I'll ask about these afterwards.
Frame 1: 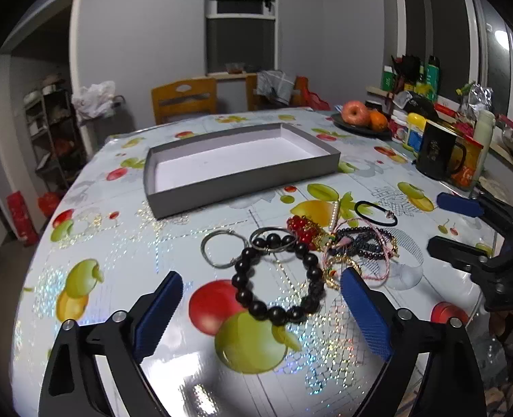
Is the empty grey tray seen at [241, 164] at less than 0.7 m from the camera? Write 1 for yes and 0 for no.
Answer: 1
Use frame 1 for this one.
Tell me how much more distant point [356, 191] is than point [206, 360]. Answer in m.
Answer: About 0.172 m
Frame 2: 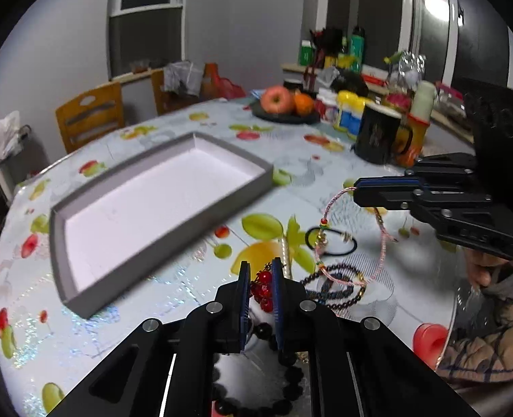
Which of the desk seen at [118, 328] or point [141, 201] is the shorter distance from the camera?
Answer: The desk seen at [118, 328]
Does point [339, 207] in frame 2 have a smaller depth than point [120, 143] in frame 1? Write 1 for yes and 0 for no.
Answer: 1
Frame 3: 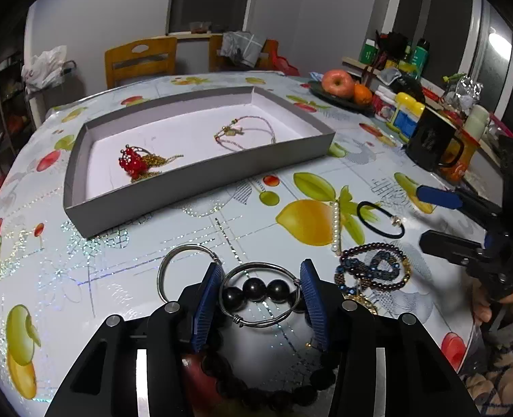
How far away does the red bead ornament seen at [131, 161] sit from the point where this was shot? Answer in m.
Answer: About 0.177 m
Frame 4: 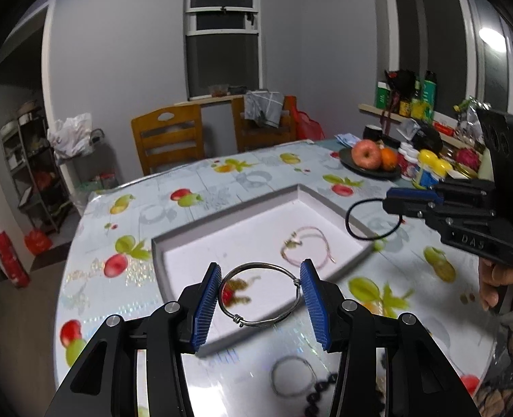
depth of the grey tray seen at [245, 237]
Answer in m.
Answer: About 0.342 m
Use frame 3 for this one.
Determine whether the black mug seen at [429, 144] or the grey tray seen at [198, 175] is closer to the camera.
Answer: The grey tray
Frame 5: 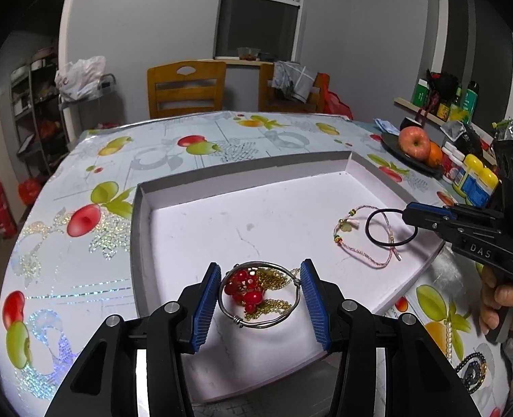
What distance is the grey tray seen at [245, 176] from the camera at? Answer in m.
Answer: About 0.236 m
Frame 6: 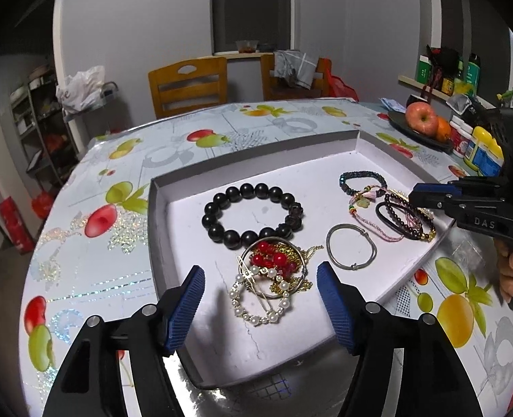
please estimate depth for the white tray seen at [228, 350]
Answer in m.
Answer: About 0.109 m
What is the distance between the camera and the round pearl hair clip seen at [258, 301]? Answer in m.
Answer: About 0.134 m
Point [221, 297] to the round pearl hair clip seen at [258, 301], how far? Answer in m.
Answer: About 0.027 m
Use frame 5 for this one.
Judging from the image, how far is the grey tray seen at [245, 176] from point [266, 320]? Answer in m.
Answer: About 0.157 m
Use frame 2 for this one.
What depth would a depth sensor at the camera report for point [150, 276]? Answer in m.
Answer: About 0.184 m
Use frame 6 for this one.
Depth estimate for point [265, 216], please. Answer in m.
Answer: About 0.197 m
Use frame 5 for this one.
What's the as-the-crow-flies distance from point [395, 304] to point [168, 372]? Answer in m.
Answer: About 0.185 m
